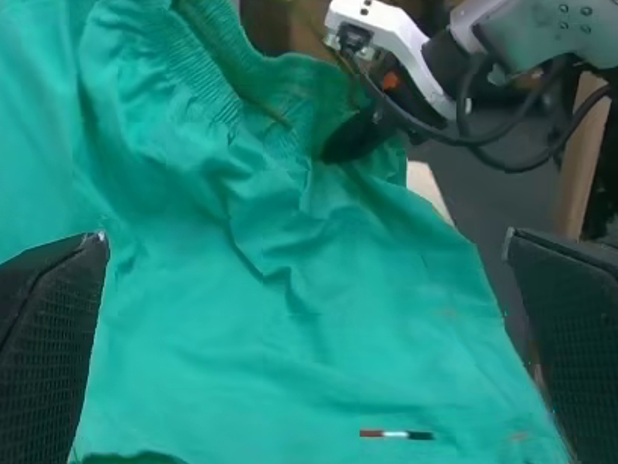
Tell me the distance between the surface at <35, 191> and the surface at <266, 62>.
around 18.6 centimetres
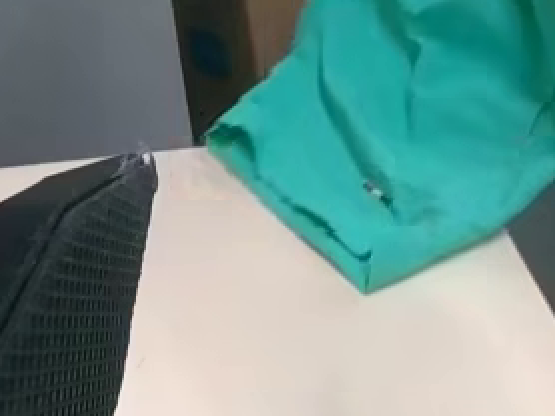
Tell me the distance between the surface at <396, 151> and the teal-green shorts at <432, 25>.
around 8.1 centimetres
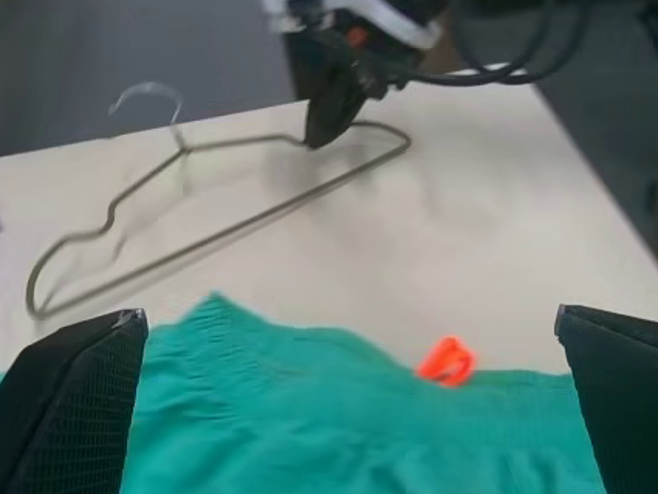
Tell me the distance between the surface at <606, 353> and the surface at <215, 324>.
around 22.0 centimetres
